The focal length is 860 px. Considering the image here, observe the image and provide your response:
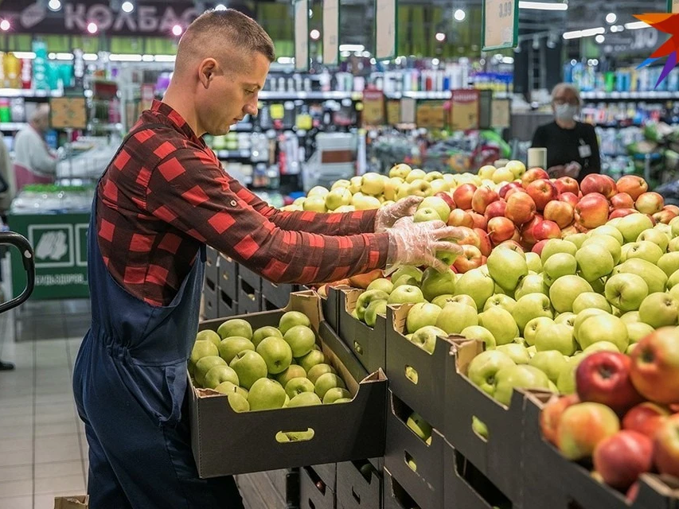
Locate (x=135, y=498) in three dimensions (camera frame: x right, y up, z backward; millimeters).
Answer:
(-550, -659, -2325)

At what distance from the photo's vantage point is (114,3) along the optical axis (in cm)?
1101

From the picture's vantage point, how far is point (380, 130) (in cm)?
1114

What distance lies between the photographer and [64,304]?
838 cm

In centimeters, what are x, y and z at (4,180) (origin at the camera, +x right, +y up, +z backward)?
(-302, 67, -778)

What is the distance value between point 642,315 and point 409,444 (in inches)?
25.4

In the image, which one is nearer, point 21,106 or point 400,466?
point 400,466

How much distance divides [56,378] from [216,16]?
4.17 m

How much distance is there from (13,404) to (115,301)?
3538mm

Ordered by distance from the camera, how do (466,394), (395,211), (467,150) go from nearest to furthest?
1. (466,394)
2. (395,211)
3. (467,150)

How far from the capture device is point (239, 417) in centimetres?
216

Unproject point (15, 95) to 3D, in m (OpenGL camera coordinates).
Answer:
(-4.23, 2.07, -11.26)

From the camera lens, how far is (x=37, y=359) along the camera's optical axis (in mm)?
6391

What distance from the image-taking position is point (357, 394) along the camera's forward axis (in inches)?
88.6

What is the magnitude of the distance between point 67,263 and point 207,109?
4928 mm

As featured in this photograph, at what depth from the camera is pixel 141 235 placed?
2212 millimetres

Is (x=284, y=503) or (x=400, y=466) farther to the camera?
(x=284, y=503)

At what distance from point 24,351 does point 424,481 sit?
5285 mm

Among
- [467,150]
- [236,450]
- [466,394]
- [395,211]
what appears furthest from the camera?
[467,150]

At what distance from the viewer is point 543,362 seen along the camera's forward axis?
1809 mm

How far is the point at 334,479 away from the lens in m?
2.68

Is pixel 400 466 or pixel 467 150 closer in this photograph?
pixel 400 466

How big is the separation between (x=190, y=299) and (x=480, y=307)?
0.79 metres
